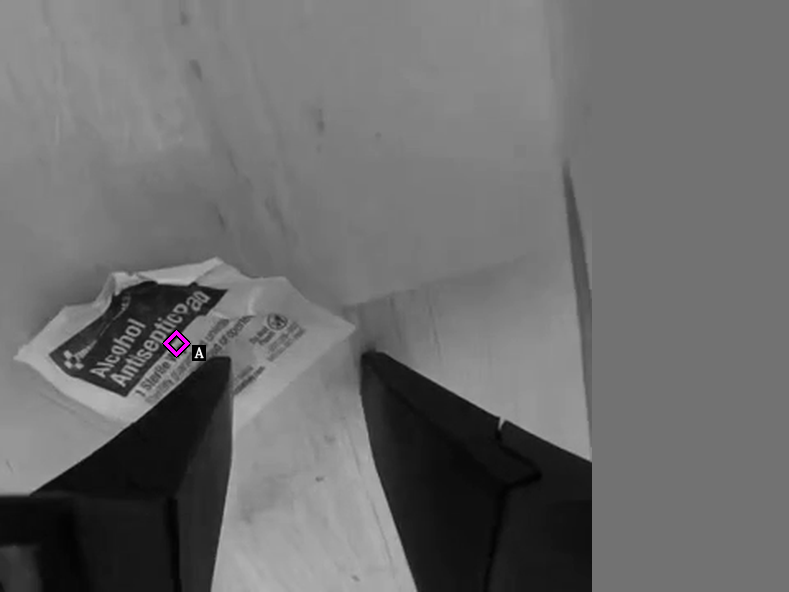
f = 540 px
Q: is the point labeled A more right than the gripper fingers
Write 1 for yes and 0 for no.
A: 0
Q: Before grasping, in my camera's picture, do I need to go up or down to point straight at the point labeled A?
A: Up.
